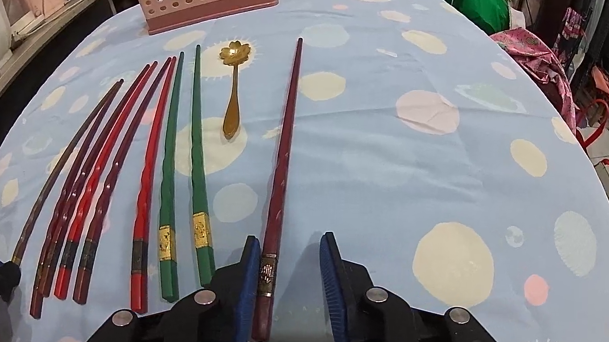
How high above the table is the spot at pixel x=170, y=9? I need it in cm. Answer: Approx. 2.7 centimeters
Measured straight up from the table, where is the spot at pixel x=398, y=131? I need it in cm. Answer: Approx. 0.0 centimeters
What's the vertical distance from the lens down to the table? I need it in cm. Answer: Approx. 12.5 centimeters
